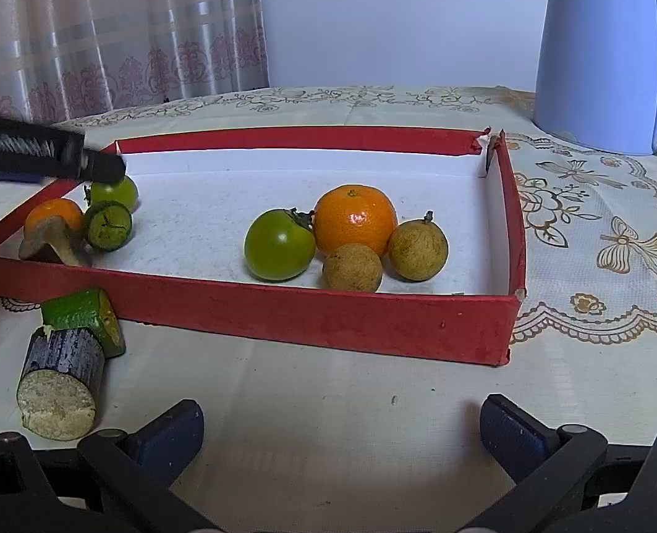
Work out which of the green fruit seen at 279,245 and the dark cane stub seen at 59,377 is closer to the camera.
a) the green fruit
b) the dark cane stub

b

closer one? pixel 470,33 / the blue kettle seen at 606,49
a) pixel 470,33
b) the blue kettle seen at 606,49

b

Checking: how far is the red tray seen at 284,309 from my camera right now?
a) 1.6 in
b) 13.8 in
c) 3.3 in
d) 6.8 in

d

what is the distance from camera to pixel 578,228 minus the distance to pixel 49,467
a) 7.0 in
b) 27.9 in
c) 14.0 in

a

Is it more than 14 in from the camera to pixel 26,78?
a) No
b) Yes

b

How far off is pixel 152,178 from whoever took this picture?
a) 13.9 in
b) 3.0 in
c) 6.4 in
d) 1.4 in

a

